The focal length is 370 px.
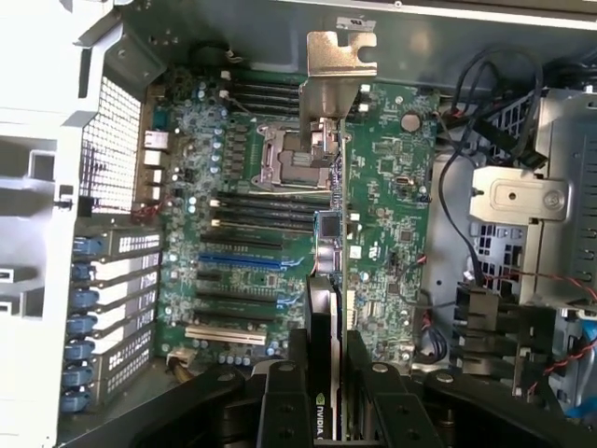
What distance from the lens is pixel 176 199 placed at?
15.72 inches

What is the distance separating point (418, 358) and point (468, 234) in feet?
0.49

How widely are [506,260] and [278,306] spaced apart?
0.758 feet

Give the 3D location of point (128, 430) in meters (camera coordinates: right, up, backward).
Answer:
(-0.039, -0.046, -0.082)

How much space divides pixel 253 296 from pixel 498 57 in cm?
32.6

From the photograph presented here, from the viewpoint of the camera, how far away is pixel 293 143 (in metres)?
0.40

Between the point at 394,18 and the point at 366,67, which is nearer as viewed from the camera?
the point at 366,67

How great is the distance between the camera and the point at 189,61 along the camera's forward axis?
38.4 cm

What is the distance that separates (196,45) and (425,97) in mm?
243

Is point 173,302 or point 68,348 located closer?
point 68,348

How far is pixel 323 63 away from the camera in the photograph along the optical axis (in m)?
0.13

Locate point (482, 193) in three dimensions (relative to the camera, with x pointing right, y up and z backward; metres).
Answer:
(0.159, 0.030, -0.317)

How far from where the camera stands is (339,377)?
146 mm

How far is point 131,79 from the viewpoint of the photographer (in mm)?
327

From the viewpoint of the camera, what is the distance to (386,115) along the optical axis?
0.40 meters

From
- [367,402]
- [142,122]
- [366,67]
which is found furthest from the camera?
[142,122]

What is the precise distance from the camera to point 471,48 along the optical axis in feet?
1.00

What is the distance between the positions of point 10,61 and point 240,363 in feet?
1.43

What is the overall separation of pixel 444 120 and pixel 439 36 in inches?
4.80

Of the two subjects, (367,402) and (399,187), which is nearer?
(367,402)

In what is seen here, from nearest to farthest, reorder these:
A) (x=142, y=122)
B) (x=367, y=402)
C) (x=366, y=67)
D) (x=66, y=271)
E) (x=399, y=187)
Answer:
1. (x=367, y=402)
2. (x=366, y=67)
3. (x=66, y=271)
4. (x=142, y=122)
5. (x=399, y=187)

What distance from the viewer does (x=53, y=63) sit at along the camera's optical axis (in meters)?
0.42

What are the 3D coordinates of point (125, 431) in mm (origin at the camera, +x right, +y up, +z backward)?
(-39, -46, -82)
